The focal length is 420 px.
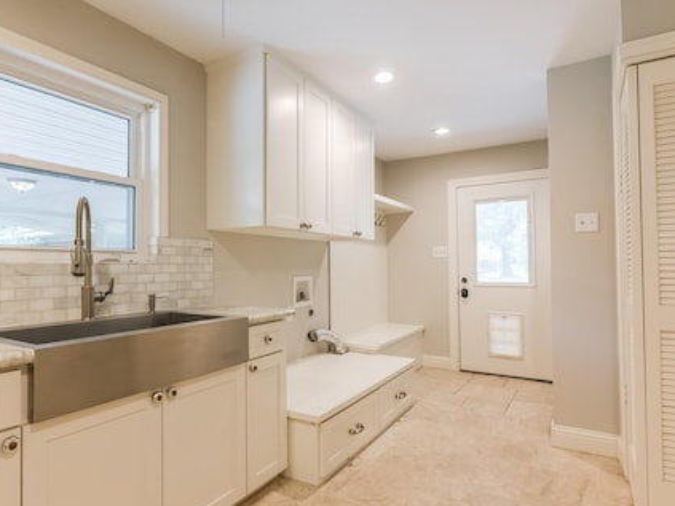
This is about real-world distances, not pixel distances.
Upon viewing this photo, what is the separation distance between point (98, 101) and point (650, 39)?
2544 mm

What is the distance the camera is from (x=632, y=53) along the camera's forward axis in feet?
6.50

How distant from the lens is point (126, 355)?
1379 millimetres

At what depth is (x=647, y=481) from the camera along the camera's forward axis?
188cm

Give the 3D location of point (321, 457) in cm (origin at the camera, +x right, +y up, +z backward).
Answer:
(-9, -108, -217)

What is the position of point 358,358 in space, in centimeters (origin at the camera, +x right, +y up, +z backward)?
(16, -86, -340)

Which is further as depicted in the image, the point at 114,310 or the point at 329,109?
the point at 329,109

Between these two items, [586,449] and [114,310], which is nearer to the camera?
[114,310]

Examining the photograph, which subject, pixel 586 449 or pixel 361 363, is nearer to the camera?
pixel 586 449

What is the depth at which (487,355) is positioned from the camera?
4560 millimetres

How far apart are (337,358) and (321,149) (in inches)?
64.2

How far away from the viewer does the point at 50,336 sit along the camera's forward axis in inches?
65.3

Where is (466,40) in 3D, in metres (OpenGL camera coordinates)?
(0.71, 1.19, -2.51)

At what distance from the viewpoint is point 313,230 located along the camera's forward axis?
2.86 metres

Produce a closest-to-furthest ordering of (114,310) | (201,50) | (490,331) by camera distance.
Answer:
(114,310), (201,50), (490,331)

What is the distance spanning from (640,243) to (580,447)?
1470 mm

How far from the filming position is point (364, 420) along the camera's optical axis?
2.61 m

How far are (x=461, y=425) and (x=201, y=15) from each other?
305 cm

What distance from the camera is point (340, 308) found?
3930mm

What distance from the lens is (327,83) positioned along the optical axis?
2.99 metres

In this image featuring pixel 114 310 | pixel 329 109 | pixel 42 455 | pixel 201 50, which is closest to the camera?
pixel 42 455

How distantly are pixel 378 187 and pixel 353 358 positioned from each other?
238cm

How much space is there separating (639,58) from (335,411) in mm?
2171
